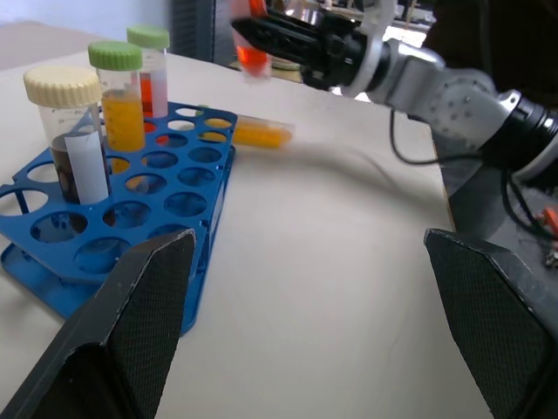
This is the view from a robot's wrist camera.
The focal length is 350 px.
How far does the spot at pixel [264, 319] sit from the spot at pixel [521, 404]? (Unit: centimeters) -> 17.1 centimeters
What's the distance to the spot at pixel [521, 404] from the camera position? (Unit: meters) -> 0.063 meters
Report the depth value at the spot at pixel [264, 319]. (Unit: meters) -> 0.221 meters
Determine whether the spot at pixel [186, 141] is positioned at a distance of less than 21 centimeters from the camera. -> No
